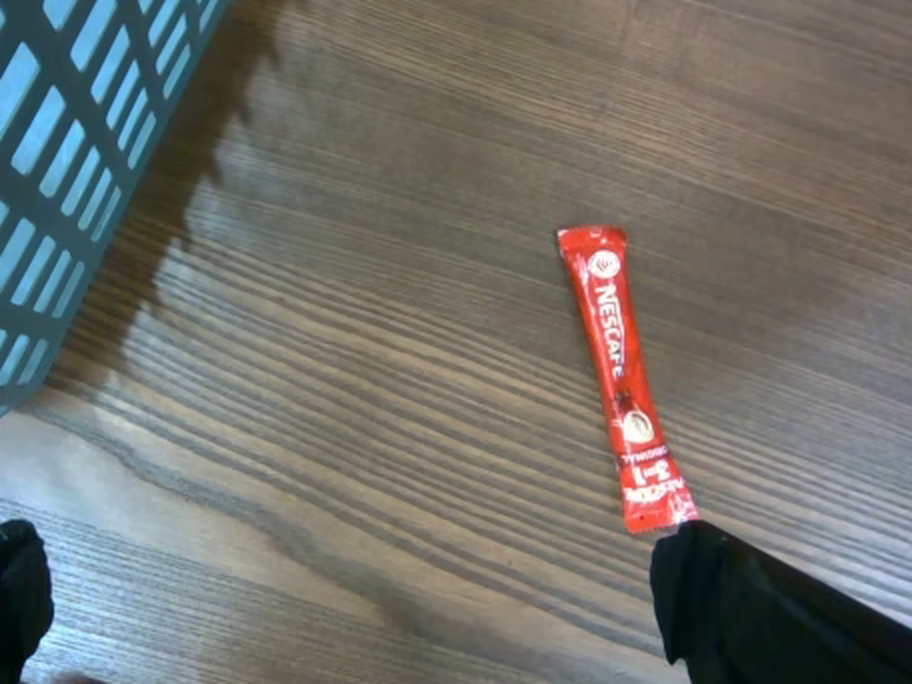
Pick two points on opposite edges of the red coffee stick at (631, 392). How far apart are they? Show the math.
Actual size: about 15.3 cm
Edge pixels: (592, 227), (663, 526)
Apparent size = sqrt((663 - 592)^2 + (526 - 227)^2) = 307 px
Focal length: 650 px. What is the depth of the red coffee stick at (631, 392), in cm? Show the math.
Distance from the camera = focal length * actual size / apparent size = 650 * 15.3 / 307 = 32.4 cm
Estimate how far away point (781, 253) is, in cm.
34.6
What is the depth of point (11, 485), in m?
0.306
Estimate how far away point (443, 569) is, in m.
0.313
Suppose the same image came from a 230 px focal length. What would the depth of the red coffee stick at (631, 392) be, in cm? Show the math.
Distance from the camera = focal length * actual size / apparent size = 230 * 15.3 / 307 = 11.5 cm
